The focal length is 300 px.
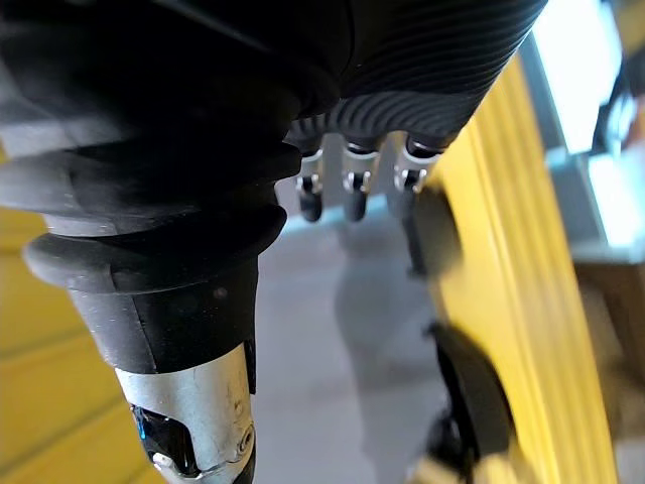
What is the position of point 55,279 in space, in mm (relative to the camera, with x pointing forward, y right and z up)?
(61, -52, -5)

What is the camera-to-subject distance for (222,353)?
8.4 centimetres

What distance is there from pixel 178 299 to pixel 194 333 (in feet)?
0.04

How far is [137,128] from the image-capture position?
1.89 inches

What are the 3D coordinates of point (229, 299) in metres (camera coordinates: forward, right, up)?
(0.077, -0.022, -0.012)

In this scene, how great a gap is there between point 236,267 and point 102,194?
0.099 ft

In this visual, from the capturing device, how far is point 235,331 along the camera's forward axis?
0.275ft

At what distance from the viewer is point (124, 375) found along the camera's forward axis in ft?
0.27

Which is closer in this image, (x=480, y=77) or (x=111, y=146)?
(x=111, y=146)

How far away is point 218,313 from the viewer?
0.254ft

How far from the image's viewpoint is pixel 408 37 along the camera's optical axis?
65 mm

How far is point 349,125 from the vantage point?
10.0cm

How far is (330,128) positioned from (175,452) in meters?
0.11

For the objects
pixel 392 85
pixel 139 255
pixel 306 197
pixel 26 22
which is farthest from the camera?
pixel 306 197

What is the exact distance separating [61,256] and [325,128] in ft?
0.27

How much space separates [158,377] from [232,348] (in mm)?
20

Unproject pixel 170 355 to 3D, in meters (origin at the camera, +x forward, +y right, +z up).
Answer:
(0.078, -0.037, -0.026)

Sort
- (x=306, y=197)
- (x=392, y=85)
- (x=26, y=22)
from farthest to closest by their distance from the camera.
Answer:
(x=306, y=197) → (x=392, y=85) → (x=26, y=22)

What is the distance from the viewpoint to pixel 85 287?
6.1 centimetres

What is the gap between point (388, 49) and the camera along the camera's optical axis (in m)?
0.07

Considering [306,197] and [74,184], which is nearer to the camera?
[74,184]
